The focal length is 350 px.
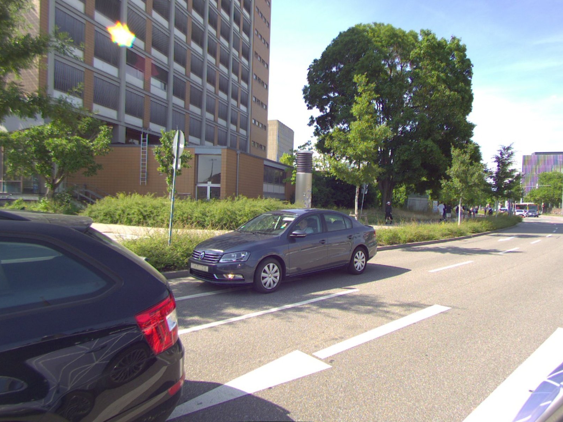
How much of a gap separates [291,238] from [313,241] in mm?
531

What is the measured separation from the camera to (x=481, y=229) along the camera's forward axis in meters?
22.4

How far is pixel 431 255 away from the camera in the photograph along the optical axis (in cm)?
1109

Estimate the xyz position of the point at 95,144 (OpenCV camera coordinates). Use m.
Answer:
(-12.06, -4.19, 22.42)

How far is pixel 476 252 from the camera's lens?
12445mm

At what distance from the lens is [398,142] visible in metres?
32.6

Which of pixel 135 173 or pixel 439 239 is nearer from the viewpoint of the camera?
pixel 439 239

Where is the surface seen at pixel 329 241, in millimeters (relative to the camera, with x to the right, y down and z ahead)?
(998, 594, 7251)

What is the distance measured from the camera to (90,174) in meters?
22.7

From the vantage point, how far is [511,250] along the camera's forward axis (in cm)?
1315

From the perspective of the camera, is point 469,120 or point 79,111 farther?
point 469,120

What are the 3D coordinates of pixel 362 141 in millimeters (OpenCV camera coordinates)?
(2816, -2341, 12184)

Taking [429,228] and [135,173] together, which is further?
[135,173]

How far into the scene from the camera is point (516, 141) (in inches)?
1157

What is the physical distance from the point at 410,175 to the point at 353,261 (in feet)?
83.8

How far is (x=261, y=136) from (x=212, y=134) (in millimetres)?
16324

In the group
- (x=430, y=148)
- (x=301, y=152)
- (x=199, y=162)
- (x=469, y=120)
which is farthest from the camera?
(x=469, y=120)

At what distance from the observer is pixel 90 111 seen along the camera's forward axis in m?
6.55

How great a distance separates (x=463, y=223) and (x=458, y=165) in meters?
3.37

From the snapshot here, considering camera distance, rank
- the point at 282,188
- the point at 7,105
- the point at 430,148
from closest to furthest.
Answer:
1. the point at 7,105
2. the point at 430,148
3. the point at 282,188

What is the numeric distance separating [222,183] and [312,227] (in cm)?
1825

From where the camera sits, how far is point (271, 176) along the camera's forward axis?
3249 cm

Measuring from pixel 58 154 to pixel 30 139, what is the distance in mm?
2378
